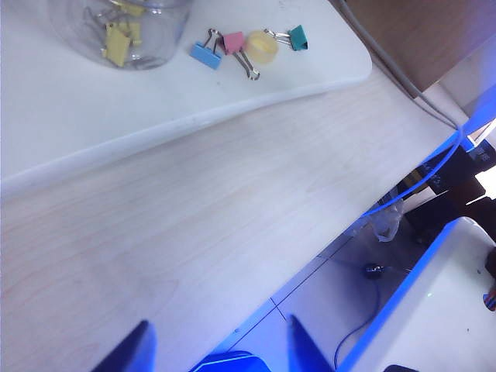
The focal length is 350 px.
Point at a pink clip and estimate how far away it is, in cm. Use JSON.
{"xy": [233, 43], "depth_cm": 33.1}
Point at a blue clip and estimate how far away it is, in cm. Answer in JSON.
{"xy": [205, 55], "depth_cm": 30.7}
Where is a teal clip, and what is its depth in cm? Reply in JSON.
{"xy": [298, 36], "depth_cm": 38.5}
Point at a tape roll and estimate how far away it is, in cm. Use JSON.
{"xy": [262, 47], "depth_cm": 35.3}
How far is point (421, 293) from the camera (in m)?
0.361
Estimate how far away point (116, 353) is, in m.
0.080
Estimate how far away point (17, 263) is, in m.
0.230
